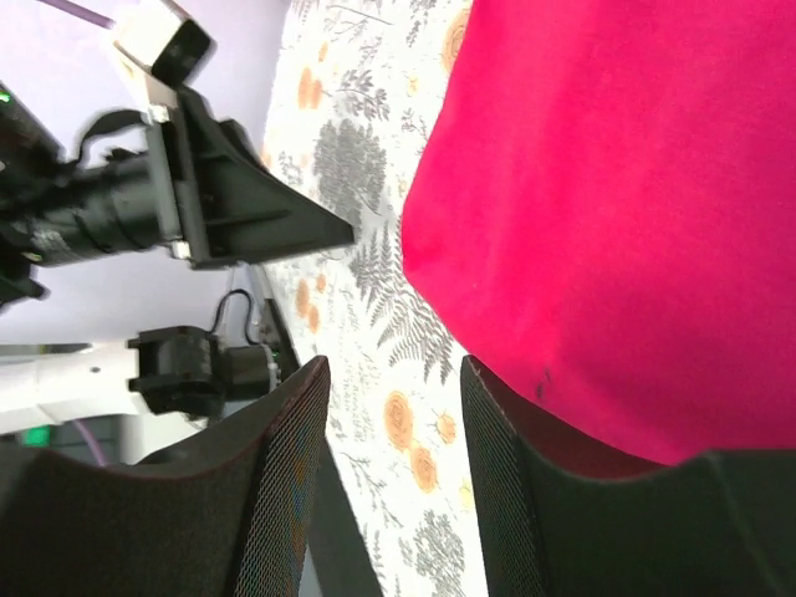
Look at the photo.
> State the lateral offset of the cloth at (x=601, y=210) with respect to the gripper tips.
6.8 centimetres to the right.
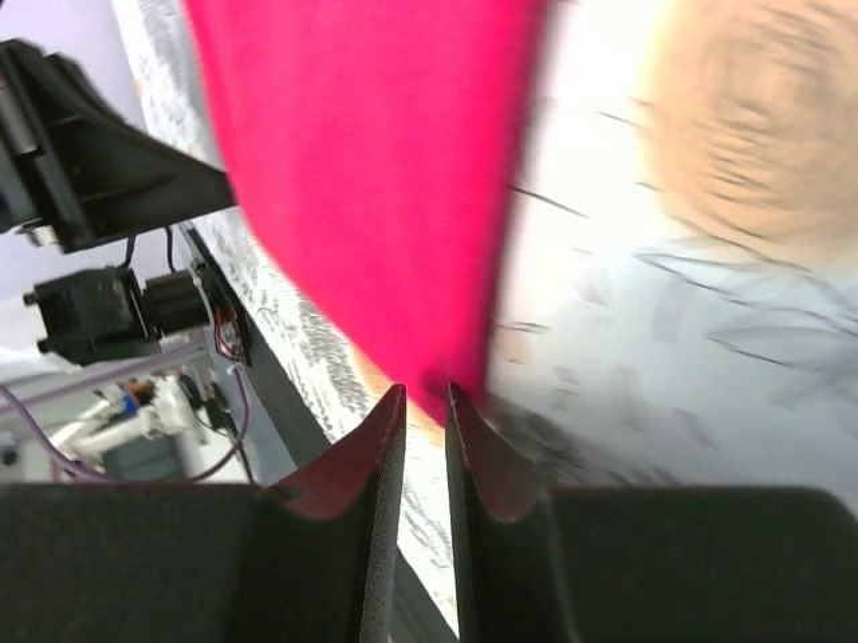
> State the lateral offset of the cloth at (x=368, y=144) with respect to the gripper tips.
1.6 centimetres to the left.
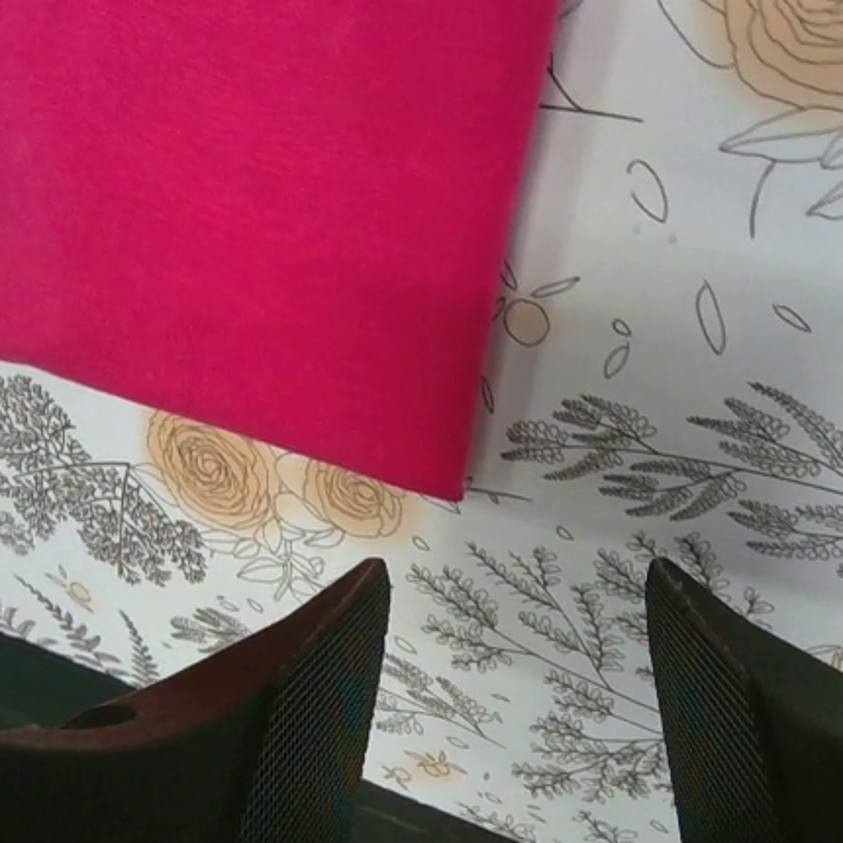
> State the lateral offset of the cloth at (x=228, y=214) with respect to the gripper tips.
5.5 centimetres to the left.
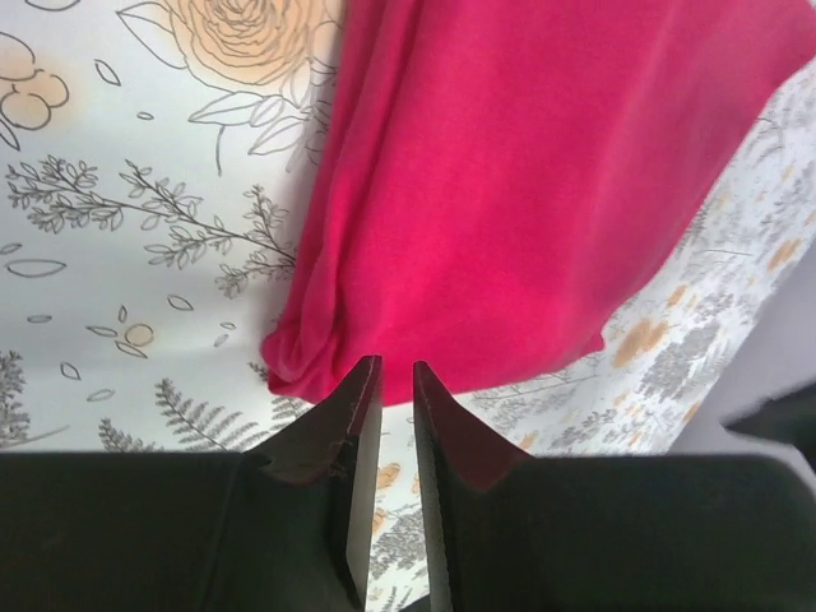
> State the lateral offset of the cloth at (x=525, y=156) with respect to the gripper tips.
4.1 centimetres to the right.
